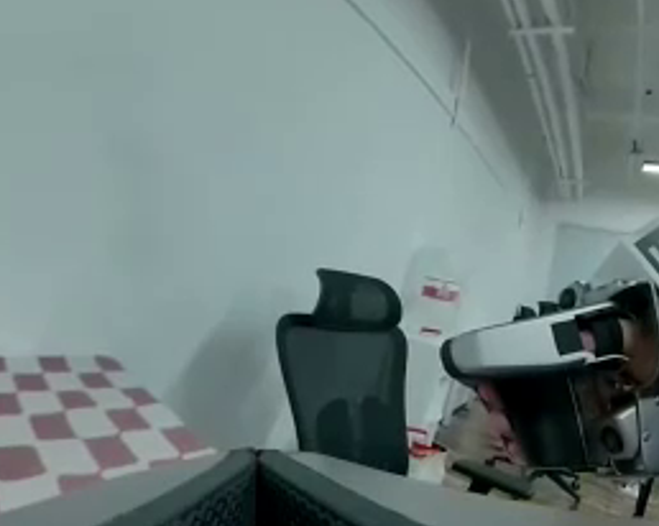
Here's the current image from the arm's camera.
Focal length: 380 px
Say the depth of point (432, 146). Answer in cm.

I'd say 206.3 cm.

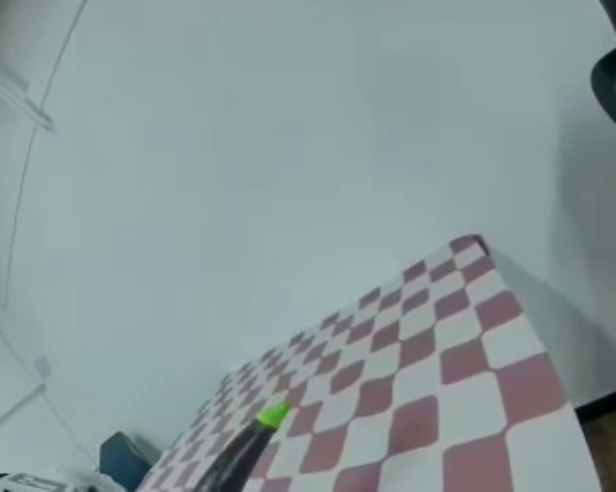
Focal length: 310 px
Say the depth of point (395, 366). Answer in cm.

I'd say 47.0 cm.

